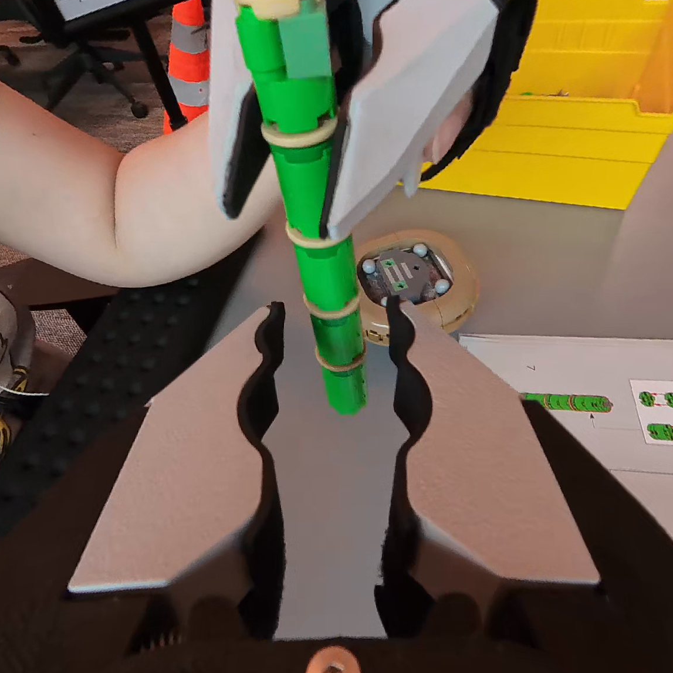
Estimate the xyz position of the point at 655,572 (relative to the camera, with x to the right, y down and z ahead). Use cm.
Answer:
(4.3, 3.2, 6.3)

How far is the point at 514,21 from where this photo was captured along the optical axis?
12.1cm

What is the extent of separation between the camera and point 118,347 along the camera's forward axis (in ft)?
1.22

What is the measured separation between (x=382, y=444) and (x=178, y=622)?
0.26m

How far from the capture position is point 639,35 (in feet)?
1.56

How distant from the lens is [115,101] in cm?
234.7

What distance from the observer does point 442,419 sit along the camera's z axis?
0.09 meters

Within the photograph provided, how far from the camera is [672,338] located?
1.098 feet

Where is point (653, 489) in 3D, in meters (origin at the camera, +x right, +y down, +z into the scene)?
(0.186, 0.090, 0.271)

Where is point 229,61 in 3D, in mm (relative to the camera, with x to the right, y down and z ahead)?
(-24, -61, 107)

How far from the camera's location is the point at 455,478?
77 millimetres

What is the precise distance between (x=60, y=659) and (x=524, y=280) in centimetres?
39.0

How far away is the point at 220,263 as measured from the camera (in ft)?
1.38

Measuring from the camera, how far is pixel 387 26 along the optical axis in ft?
0.34

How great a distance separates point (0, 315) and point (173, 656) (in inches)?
14.98

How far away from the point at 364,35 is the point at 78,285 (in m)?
0.55

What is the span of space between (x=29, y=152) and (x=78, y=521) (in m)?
0.34
